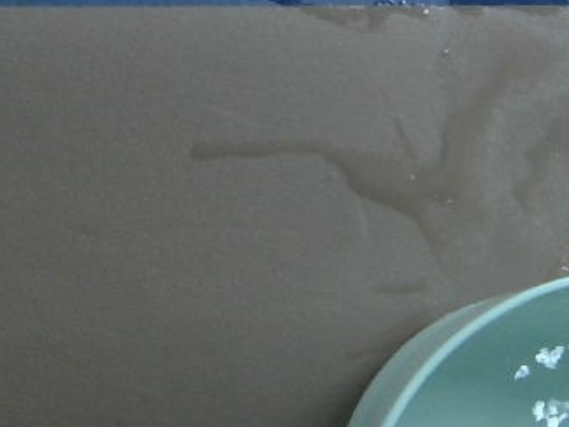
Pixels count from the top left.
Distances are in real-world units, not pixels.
<question>Estimate the distance that separates pixel x=396, y=9 and pixel x=88, y=222.</question>
<answer>0.091 metres</answer>
<question>Estimate the distance that separates pixel x=309, y=4 and pixel x=520, y=166.</question>
<answer>0.068 metres</answer>
<question>Estimate the distance that separates pixel x=446, y=144 and pixel x=7, y=180.</question>
<answer>0.105 metres</answer>
<question>Depth estimate for pixel x=88, y=222, please.</question>
<answer>0.187 metres</answer>
<question>Let me know the depth of pixel x=225, y=292.</question>
<answer>0.194 metres</answer>
<question>How far off is pixel x=446, y=144 from whoever took this picture?</question>
<answer>0.205 metres</answer>
